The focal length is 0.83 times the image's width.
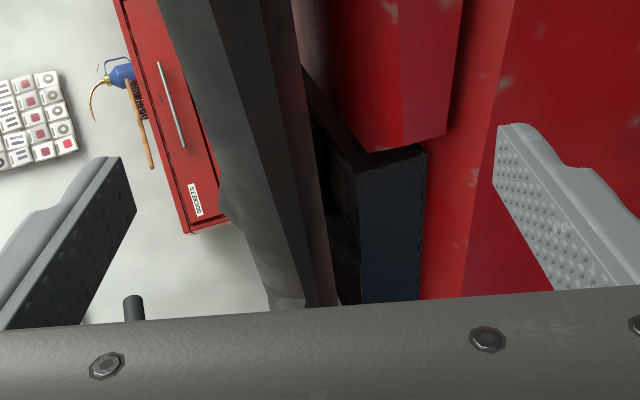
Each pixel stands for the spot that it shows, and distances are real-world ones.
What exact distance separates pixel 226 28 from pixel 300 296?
0.189 metres

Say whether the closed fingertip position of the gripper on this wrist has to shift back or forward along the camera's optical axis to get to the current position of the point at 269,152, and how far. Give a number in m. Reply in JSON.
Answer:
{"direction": "forward", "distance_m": 0.104}

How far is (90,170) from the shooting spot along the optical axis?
0.151 metres

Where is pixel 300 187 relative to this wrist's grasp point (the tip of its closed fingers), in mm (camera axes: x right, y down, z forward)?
(-8, 2, 131)

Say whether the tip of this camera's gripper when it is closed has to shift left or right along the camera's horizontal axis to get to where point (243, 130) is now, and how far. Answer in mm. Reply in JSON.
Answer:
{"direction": "left", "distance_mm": 34}

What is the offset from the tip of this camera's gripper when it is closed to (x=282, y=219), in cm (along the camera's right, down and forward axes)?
(-1.8, 2.0, 13.5)

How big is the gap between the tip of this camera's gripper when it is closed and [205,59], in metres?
0.105

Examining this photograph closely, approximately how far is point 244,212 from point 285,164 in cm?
5.6

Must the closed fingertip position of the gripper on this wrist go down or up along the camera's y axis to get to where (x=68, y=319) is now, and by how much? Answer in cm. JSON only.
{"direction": "down", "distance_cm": 3.6}

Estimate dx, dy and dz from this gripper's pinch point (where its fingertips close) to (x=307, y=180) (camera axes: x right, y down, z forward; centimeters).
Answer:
(-0.4, -0.2, 14.4)

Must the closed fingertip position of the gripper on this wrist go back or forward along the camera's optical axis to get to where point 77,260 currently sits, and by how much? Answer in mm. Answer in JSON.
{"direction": "back", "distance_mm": 35}

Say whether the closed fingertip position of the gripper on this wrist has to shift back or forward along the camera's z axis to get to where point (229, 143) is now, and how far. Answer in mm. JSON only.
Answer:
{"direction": "forward", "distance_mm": 113}

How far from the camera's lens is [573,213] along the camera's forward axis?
115 mm

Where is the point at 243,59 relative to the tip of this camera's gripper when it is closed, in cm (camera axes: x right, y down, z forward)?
(-3.0, -5.1, 6.8)

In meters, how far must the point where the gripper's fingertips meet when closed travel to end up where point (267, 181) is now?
0.117

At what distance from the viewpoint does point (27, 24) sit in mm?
1887

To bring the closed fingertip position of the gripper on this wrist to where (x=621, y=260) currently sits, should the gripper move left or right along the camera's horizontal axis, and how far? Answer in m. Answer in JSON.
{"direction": "right", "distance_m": 0.059}

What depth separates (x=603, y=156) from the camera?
36.6 centimetres

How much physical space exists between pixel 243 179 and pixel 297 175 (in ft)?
0.099

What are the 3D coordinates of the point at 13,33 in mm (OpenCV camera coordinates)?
(-1070, -581, 1876)
